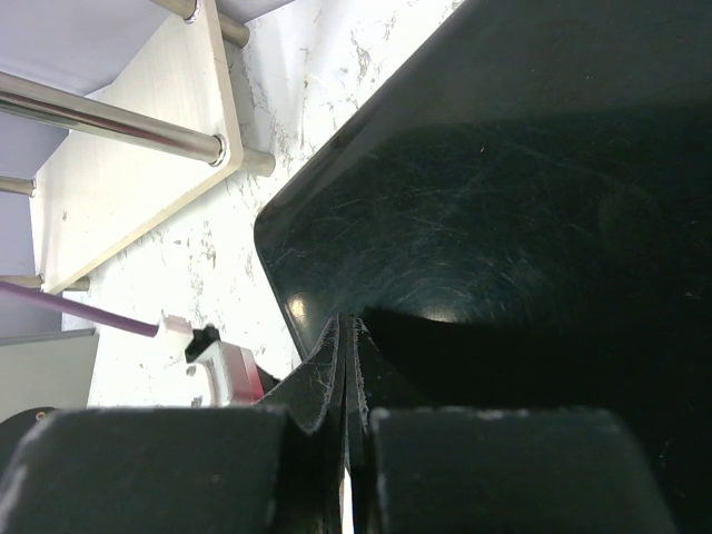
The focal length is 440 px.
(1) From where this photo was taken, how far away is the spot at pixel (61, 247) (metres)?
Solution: Estimated at 0.624 metres.
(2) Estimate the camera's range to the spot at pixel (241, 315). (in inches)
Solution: Approximately 18.9 inches.
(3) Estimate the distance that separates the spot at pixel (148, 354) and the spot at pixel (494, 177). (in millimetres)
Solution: About 594 millimetres.
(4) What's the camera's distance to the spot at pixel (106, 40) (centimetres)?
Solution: Roughly 51.8 centimetres.
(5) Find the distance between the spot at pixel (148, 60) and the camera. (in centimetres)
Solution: The spot at pixel (148, 60) sits about 48.7 centimetres away.
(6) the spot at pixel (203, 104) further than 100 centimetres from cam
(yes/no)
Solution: no
